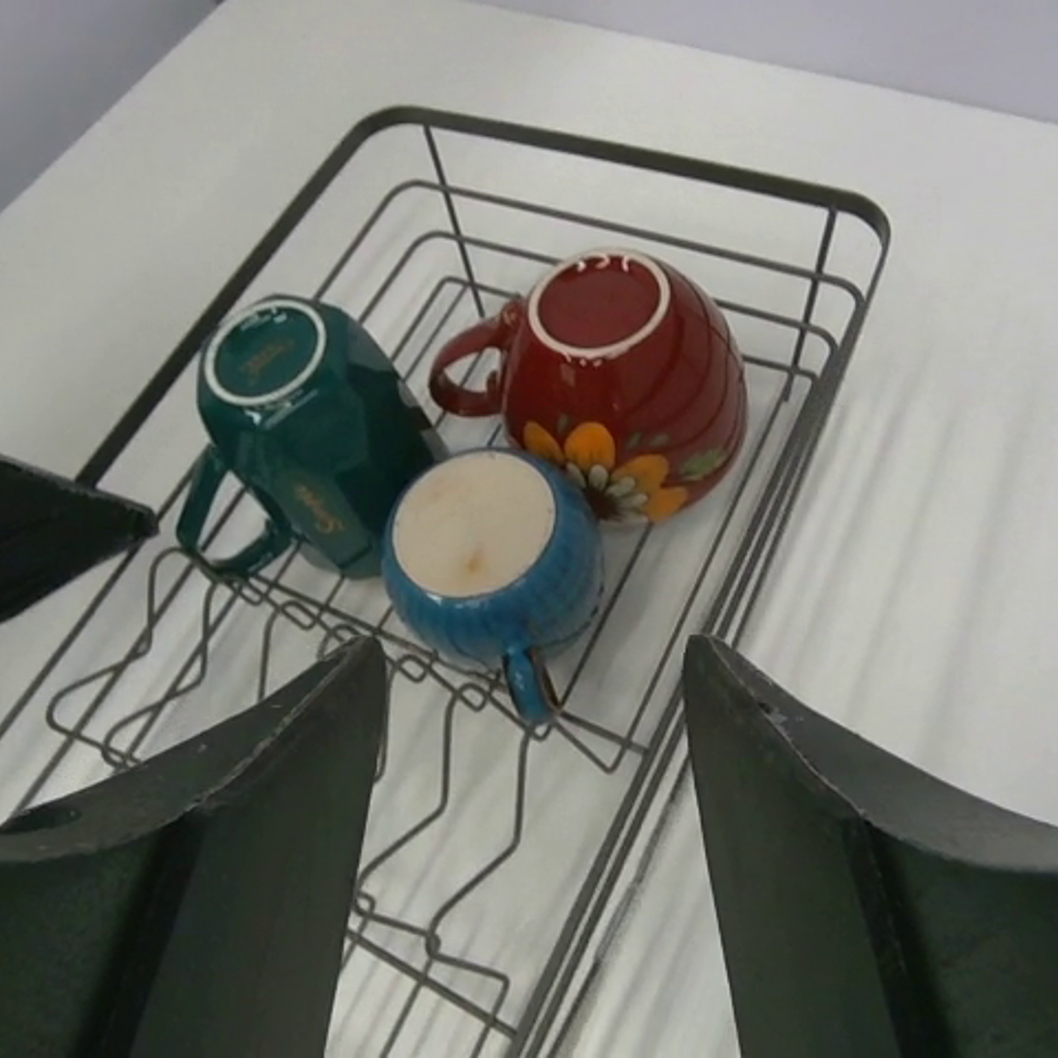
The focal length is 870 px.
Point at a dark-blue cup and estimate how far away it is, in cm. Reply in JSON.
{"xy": [492, 556], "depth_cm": 31.2}
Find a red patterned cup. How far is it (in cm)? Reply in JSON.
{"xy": [620, 380], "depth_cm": 32.5}
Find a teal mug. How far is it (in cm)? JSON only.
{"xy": [311, 417], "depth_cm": 31.2}
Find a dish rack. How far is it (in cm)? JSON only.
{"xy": [512, 832], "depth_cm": 35.0}
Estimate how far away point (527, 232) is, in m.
0.506
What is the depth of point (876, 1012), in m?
0.066
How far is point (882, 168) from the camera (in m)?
0.479
